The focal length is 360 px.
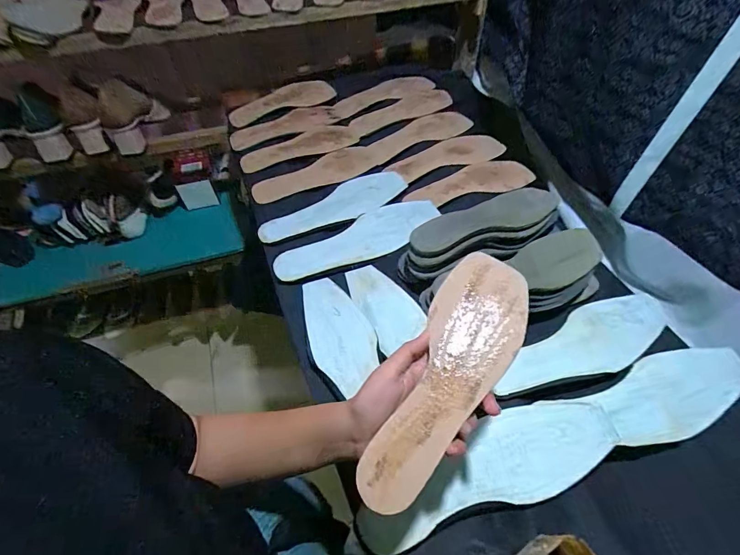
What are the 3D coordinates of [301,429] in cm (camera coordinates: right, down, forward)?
(-6.2, 13.6, 32.6)

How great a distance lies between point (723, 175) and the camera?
546mm

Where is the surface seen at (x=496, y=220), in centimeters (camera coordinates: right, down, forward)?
(17.8, -8.1, 51.0)

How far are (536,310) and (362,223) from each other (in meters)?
0.294

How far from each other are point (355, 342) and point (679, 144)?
0.589 metres

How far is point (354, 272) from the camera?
0.548 meters

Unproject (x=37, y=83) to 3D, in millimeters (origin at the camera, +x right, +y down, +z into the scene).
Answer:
(-645, -377, 704)

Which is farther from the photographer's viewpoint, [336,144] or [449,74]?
[449,74]

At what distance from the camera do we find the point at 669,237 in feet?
2.087

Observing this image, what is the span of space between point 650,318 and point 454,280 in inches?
13.04

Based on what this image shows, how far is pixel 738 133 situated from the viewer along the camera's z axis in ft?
1.678

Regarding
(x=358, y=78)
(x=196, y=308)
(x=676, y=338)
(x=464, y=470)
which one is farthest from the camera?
(x=196, y=308)

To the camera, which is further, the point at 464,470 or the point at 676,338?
the point at 676,338

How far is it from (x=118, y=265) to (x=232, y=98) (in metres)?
0.584

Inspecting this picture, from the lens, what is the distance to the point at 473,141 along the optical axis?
0.717 meters

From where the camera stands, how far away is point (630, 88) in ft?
1.938

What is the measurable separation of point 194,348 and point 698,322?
1.546 m

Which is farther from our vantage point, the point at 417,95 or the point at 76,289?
the point at 76,289

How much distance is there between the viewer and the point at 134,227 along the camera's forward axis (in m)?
1.002

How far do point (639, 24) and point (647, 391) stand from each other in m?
0.528

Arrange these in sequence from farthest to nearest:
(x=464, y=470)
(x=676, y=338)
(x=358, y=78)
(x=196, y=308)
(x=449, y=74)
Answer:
1. (x=196, y=308)
2. (x=358, y=78)
3. (x=449, y=74)
4. (x=676, y=338)
5. (x=464, y=470)

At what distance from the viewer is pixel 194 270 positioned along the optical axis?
3.542 ft

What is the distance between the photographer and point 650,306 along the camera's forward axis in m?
0.498
